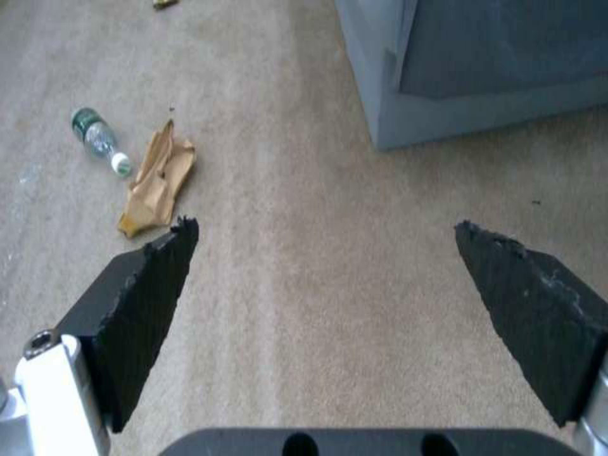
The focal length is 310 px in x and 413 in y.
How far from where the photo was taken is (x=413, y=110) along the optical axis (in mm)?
515

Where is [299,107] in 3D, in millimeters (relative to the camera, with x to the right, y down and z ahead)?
(-11, -197, 669)

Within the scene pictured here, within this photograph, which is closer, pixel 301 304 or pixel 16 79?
pixel 301 304

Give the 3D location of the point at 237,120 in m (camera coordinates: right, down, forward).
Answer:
(-0.148, -0.180, 0.678)

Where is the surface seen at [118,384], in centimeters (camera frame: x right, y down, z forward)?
(-4.1, 2.5, 6.7)

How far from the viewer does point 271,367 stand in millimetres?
449

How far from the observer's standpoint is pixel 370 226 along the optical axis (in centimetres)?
52.6

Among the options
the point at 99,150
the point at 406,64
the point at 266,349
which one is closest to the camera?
the point at 406,64

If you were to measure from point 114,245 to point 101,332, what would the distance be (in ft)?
1.973

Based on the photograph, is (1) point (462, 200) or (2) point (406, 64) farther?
(1) point (462, 200)

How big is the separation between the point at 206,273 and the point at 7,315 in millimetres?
358

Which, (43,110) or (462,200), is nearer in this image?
(462,200)

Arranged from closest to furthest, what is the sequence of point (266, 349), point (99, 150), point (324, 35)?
point (266, 349) < point (99, 150) < point (324, 35)

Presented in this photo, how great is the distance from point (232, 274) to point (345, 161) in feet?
0.862

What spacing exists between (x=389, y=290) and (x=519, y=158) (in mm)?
307

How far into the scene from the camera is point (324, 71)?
0.708 m

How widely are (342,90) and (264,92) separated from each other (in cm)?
17.7

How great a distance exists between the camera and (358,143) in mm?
607

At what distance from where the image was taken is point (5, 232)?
24.37 inches

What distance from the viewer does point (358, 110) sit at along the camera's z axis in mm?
642

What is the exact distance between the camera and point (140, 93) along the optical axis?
2.499 ft

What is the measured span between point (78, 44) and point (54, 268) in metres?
0.598

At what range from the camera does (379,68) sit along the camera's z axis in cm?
46.7
